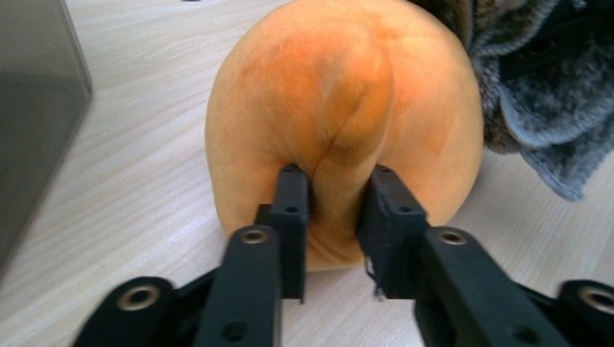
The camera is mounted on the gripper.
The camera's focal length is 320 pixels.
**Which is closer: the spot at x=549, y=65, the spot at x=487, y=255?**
the spot at x=487, y=255

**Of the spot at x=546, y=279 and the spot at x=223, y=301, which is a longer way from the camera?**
the spot at x=546, y=279

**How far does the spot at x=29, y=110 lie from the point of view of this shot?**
15.1 cm

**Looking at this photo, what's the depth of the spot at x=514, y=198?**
22.5 cm

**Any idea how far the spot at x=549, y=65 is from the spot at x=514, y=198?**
12.8 cm

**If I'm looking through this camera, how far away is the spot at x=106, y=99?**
21.6 cm

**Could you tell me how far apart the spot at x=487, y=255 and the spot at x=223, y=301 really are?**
5.1 cm

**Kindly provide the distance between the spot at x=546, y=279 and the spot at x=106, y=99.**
30.9 cm

